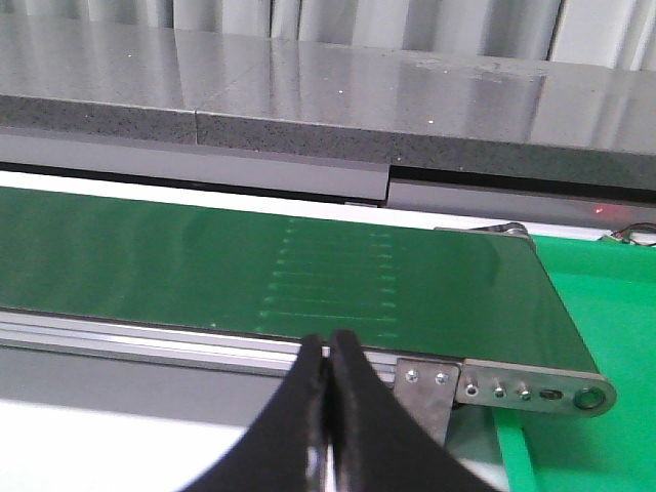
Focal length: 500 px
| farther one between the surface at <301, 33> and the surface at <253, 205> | the surface at <301, 33> |
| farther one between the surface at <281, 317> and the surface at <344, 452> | the surface at <281, 317> |
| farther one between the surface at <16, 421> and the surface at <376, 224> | the surface at <376, 224> |
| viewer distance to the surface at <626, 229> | 0.576 m |
